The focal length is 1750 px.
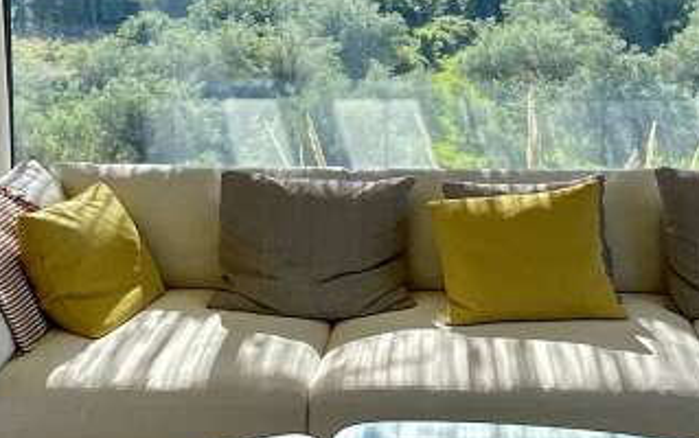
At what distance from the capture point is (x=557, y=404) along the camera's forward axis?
4.14 metres

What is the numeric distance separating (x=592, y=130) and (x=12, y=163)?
7.27 ft

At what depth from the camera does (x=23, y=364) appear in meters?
4.37

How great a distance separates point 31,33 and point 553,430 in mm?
3590

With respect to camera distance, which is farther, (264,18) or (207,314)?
(264,18)

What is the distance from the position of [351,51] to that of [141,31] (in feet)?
2.65

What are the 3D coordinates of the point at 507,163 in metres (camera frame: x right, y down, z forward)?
(0.60, -0.21, 6.62)

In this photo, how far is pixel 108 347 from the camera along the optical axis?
4.48m

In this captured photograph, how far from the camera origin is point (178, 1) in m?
6.67

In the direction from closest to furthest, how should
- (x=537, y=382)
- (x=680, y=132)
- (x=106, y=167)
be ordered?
1. (x=537, y=382)
2. (x=106, y=167)
3. (x=680, y=132)

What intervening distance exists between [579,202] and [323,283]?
2.41ft

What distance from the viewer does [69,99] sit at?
6746mm

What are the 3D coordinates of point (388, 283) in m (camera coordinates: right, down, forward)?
(0.11, 0.18, 4.85)

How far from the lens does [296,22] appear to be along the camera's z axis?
663 cm

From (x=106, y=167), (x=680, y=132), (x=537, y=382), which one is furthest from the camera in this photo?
(x=680, y=132)

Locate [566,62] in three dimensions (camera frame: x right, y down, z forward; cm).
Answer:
(82, -59, 657)

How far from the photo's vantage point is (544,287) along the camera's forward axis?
182 inches

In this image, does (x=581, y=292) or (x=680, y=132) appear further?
(x=680, y=132)

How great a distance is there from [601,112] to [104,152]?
190cm

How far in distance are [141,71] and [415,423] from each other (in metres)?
3.20

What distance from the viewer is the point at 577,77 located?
6.57 metres

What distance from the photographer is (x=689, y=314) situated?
15.5 feet

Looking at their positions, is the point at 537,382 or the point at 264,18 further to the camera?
the point at 264,18
